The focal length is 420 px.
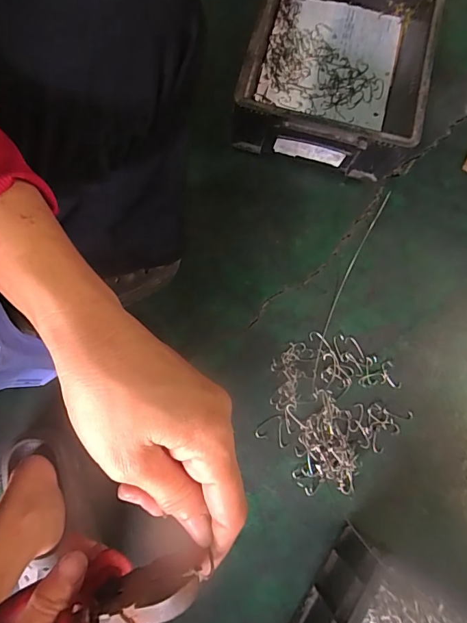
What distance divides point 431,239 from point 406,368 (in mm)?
211

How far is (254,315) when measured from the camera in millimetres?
625

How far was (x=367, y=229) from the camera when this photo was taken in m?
0.665

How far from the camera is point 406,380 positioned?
640mm

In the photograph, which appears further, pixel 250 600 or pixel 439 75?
pixel 439 75

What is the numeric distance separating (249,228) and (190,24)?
0.405 metres

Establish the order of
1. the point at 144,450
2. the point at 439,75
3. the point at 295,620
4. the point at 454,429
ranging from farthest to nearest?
the point at 439,75
the point at 454,429
the point at 295,620
the point at 144,450

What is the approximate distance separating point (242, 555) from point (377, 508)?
0.195 meters

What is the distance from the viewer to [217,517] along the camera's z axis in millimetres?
187

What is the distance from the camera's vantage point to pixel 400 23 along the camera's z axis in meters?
0.720

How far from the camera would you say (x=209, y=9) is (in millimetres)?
755

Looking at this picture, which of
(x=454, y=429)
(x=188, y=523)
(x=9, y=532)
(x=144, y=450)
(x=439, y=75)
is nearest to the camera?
(x=144, y=450)

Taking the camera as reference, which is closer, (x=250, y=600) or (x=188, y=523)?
(x=188, y=523)

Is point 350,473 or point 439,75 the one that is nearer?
point 350,473

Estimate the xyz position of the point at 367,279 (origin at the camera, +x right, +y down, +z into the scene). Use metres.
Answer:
(0.199, -0.052, 0.661)

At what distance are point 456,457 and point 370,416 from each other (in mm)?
127

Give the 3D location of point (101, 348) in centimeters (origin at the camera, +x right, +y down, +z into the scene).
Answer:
(-5.6, 1.5, 16.9)

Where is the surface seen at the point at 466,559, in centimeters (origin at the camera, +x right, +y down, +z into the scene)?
(30.3, 32.7, 60.9)

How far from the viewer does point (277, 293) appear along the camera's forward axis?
634 millimetres

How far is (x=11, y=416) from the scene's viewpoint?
0.559m

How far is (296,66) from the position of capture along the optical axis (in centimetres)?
68.9

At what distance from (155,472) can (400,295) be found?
1.874 feet

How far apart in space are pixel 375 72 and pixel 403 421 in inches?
21.86
